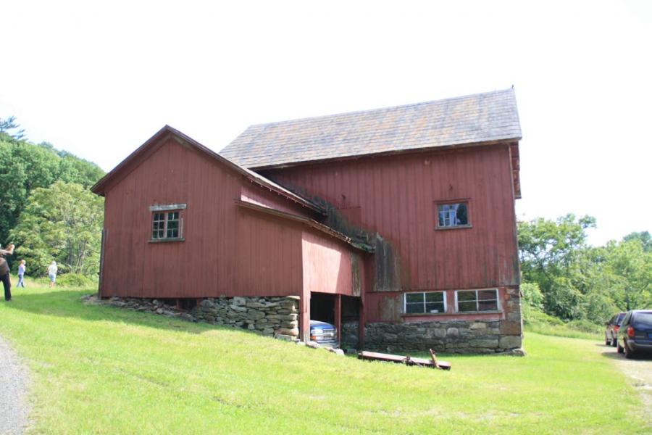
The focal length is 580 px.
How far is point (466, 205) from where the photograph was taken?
20.2m

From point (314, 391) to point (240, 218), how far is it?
8.19m

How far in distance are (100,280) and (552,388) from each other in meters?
14.2

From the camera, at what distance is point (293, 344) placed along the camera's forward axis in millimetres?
15188

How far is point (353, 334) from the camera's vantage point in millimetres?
20766

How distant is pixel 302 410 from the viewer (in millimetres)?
8742

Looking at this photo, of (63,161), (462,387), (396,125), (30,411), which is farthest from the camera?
(63,161)

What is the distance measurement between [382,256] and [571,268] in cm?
4274

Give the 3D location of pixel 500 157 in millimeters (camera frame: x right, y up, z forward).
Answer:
(6012, 2054, 19875)

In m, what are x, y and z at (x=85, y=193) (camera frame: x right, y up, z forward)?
(-20.41, 2.06, 49.16)

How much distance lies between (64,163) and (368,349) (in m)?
45.0

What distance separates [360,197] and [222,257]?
241 inches

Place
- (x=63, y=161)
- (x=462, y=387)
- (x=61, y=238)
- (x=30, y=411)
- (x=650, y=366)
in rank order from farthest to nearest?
(x=63, y=161), (x=61, y=238), (x=650, y=366), (x=462, y=387), (x=30, y=411)

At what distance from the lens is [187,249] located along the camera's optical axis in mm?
18172

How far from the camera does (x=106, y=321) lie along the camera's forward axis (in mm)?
14953

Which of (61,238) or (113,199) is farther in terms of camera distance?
(61,238)

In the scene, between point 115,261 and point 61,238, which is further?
point 61,238

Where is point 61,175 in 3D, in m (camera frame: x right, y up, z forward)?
(-24.89, 3.98, 54.38)

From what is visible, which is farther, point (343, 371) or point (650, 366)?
point (650, 366)

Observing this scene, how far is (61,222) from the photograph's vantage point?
1839 inches

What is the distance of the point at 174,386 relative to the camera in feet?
29.8

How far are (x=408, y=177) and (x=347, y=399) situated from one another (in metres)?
12.2

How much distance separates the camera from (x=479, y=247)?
19781 mm
